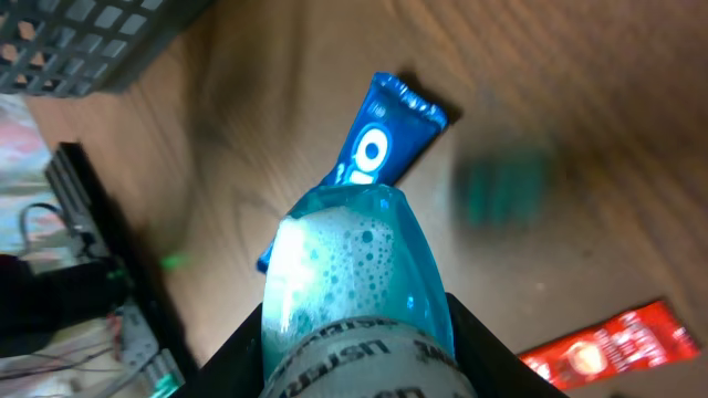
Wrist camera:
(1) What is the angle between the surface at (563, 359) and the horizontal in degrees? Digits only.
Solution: 13
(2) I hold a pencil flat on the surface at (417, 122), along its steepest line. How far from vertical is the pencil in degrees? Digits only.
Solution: 57
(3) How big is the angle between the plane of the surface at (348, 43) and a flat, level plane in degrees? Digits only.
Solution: 0
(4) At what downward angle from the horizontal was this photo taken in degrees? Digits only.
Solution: 64
